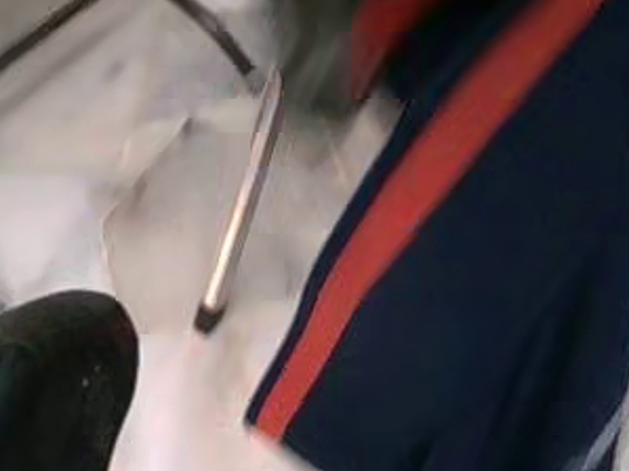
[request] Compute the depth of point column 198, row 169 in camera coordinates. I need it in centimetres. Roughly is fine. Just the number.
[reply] 103
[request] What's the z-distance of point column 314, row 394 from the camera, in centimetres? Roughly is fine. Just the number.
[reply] 27
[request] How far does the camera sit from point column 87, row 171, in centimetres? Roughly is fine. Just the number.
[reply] 103
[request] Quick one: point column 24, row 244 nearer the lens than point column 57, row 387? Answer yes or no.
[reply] no
